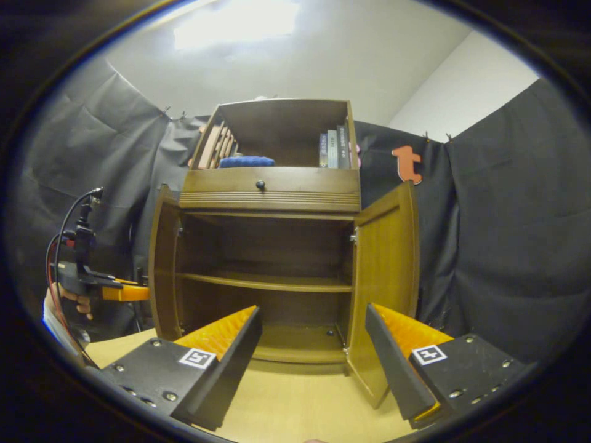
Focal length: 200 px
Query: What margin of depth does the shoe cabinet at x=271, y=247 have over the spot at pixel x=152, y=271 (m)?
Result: about 0.544 metres
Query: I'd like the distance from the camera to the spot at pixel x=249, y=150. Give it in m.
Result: about 1.046 metres
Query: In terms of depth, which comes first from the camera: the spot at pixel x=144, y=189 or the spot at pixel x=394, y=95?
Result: the spot at pixel x=144, y=189
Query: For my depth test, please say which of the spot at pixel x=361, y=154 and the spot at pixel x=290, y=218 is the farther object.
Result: the spot at pixel x=361, y=154
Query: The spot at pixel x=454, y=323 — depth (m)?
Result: about 0.710 metres
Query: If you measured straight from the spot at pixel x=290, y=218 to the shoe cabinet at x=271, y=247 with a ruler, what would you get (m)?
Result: about 0.412 metres
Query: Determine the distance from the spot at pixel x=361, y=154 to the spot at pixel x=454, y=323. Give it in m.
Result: about 1.278 metres
